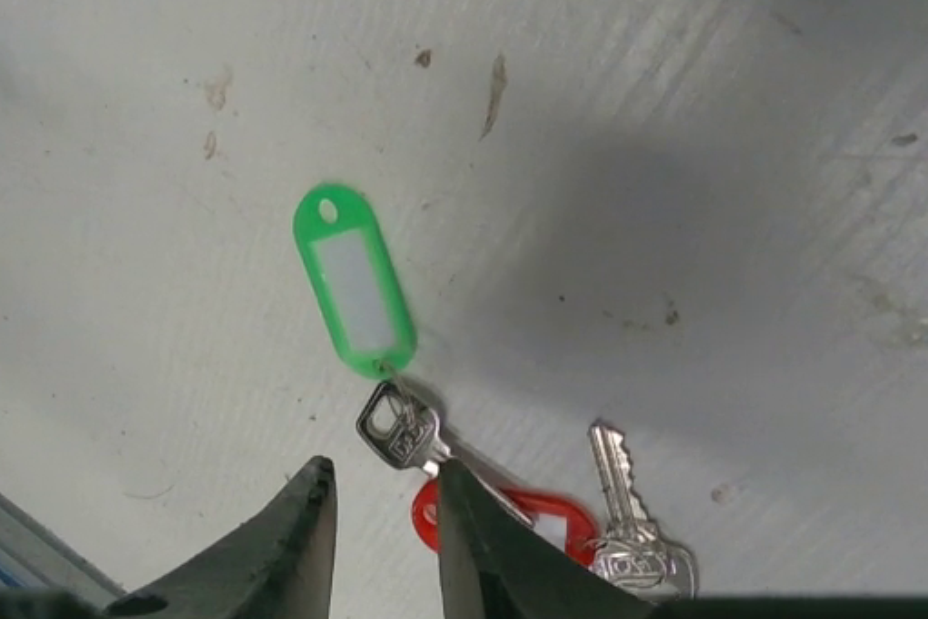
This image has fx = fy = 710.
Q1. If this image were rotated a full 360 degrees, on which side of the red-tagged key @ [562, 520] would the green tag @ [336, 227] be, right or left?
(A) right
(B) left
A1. B

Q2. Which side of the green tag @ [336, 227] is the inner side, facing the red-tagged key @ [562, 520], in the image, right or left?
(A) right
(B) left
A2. A

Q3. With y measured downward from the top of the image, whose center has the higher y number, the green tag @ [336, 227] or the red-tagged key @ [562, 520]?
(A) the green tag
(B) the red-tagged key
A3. B

